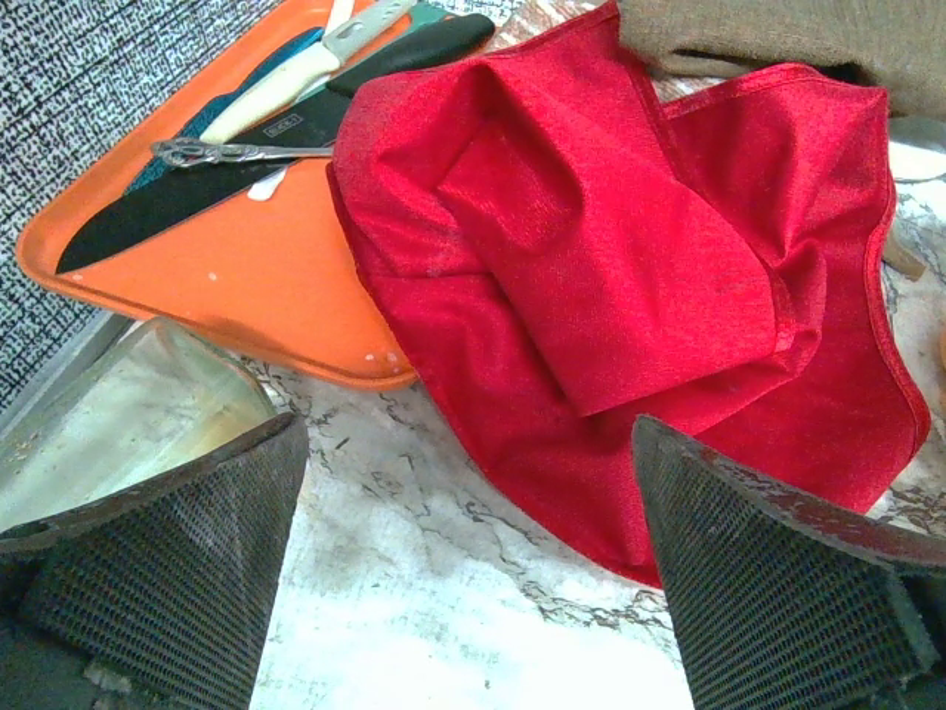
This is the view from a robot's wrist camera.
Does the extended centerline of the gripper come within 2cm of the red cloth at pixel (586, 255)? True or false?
false
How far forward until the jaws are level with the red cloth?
approximately 7.6cm
